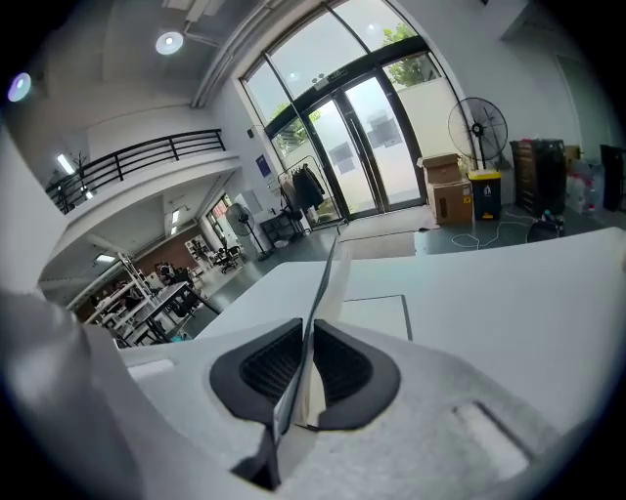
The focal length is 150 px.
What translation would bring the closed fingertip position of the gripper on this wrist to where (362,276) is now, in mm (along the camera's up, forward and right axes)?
(-13, 200, 119)

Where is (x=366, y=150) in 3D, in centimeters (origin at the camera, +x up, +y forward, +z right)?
(164.8, 220.5, 96.2)

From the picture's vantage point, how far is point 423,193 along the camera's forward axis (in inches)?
81.61

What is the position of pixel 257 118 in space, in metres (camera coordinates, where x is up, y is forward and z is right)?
(2.890, 2.624, -1.184)

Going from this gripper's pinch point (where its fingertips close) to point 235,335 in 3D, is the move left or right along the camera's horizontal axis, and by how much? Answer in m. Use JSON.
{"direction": "left", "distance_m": 0.166}

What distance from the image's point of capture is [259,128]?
8.738 ft

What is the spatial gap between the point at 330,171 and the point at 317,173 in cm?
26.1

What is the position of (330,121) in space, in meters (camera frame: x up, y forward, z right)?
(2.259, 2.198, 0.357)

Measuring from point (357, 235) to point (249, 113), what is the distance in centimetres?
345.0

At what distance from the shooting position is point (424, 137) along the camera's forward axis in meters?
1.618

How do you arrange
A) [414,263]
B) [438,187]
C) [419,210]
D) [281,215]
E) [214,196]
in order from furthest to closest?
[214,196] > [281,215] > [419,210] > [438,187] > [414,263]

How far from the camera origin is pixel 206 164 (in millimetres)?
2685

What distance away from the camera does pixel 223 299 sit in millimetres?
2429

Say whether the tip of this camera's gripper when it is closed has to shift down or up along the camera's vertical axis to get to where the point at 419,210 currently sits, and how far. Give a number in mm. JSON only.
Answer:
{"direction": "up", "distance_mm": 639}

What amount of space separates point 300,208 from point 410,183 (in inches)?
79.72

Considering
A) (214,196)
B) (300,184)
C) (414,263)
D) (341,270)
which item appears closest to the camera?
(414,263)

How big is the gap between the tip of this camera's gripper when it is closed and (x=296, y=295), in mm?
255

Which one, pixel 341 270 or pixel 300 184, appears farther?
pixel 300 184

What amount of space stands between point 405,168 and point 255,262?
12.061 feet

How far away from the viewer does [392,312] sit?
194mm

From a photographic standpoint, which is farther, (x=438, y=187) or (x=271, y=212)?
(x=271, y=212)

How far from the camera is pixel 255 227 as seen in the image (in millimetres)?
3520

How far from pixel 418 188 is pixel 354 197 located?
117.1 centimetres

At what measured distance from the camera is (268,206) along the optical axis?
11.756 ft

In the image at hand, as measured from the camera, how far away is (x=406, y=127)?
1.672 m

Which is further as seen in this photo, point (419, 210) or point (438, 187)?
point (419, 210)

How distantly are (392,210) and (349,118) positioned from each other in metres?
1.802
